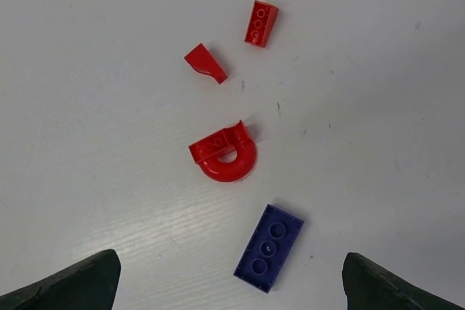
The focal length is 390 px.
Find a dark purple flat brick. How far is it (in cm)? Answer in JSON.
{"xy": [269, 247], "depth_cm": 31.4}
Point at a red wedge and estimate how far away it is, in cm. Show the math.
Position in the image: (206, 63)
Edge pixels: (191, 50), (222, 81)
Size in the image = √((222 - 191)² + (81 - 50)²) = 44 px
True size ≈ 3.6 cm
Depth = focal length · true size / size in the image = 390 · 3.6 / 44 = 31.9 cm
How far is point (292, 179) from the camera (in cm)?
31.9
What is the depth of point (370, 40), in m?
0.31
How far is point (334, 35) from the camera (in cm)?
31.2
